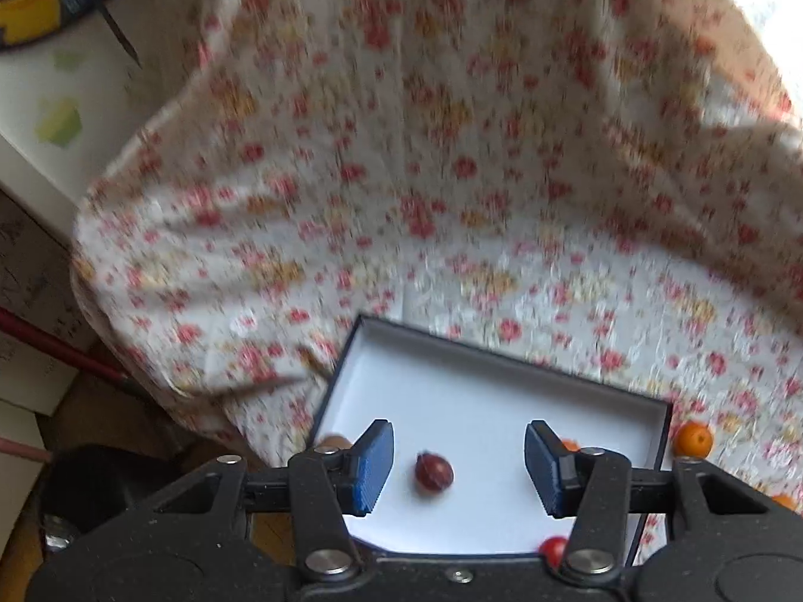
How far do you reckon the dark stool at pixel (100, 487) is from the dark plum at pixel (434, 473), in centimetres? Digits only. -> 64.7
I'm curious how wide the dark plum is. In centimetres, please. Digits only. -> 3.8
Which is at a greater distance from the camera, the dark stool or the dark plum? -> dark stool
